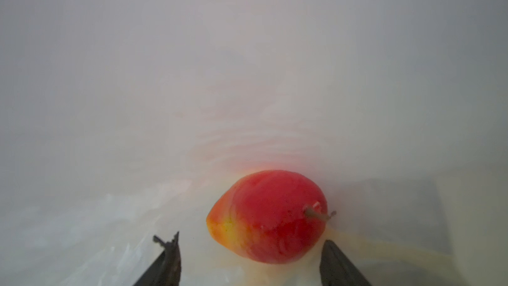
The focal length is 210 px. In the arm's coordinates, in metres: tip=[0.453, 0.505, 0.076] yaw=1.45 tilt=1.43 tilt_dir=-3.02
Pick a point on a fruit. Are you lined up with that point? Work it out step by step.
Fruit: at (267, 216)
Spot straight below the gripper: (280, 259)
Error right in the image ≈ 0.005 m, after correcting for the viewing angle (in raw pixels, the point is left of the landing spot)
Error up in the image ≈ 0.015 m
Image right, in the arm's axes = (cos(yaw), sin(yaw)) = (cos(1.45), sin(1.45)) = (0.121, 0.993)
Image up, in the arm's axes = (-sin(yaw), cos(yaw)) = (-0.993, 0.121)
Move = error right × image right + error up × image up = 0.005 × (0.121, 0.993) + 0.015 × (-0.993, 0.121) = (-0.014, 0.007) m
Target = tip + move = (0.453, 0.505) + (-0.014, 0.007) = (0.439, 0.512) m
Length of the move = √((-0.014)² + 0.007²) = 0.016 m
Lined up (within 0.02 m)? 0.016 < 0.02, so yes
